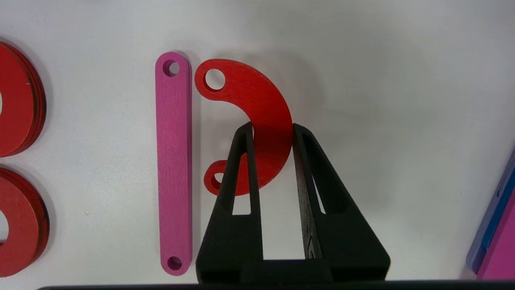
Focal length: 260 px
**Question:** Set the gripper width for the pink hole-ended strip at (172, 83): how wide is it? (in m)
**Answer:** Something like 0.019 m.

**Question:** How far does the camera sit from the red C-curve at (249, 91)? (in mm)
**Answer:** Approximately 121 mm.

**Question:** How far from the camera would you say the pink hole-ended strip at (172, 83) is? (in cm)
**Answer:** It's about 14.0 cm away.

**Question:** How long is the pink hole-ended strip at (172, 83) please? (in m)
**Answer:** It comes to about 0.128 m.

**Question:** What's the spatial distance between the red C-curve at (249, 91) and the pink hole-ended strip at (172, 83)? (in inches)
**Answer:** About 1.9 in.

